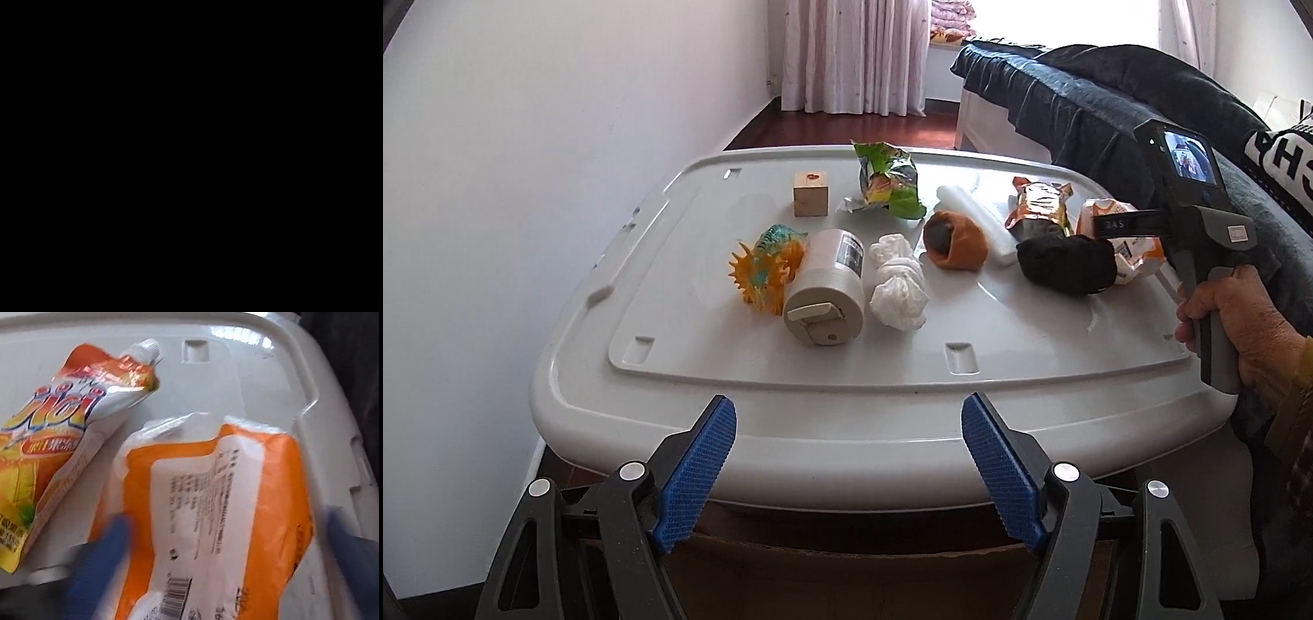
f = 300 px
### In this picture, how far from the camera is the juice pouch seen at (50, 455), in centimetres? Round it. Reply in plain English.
12 cm.

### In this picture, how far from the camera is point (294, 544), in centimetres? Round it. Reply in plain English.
8 cm.

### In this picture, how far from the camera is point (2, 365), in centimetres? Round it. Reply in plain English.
20 cm.

